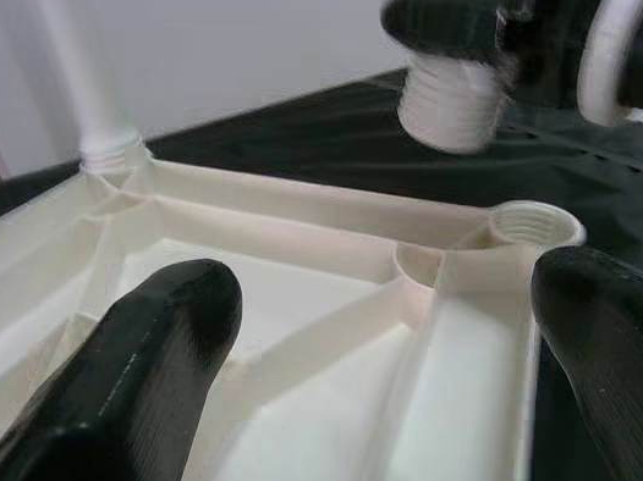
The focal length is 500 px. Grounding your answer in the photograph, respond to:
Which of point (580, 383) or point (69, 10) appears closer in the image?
point (580, 383)

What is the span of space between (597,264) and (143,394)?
0.240 feet

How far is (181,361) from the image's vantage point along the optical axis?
0.07 meters

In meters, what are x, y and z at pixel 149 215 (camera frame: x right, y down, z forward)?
(-0.135, -0.020, 0.405)

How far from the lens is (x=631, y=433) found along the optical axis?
0.07 metres

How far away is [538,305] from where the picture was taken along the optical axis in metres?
0.10

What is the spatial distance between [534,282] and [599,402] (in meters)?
0.03

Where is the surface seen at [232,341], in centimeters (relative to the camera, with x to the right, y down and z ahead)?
(-1.7, 2.0, 9.9)

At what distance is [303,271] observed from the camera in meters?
0.33

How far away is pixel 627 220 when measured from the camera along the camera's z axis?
430 millimetres

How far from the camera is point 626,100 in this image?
0.595 ft

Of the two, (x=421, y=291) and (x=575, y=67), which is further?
(x=421, y=291)

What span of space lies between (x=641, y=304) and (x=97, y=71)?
44.3 cm

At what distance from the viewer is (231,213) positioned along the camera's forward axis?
37.6 cm

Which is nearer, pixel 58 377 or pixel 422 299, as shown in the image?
pixel 58 377

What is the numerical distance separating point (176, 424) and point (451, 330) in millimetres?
205

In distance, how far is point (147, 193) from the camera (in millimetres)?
412
